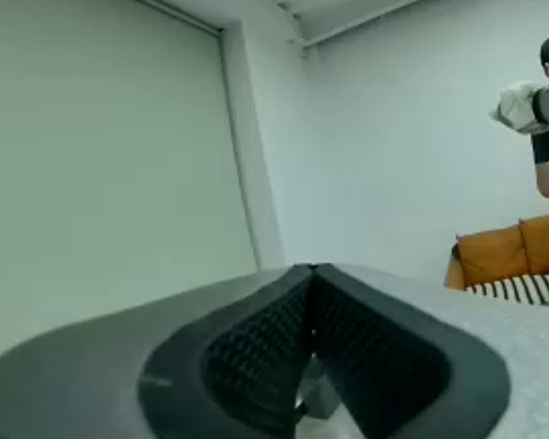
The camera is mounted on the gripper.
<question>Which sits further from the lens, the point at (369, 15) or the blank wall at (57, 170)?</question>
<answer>point at (369, 15)</answer>
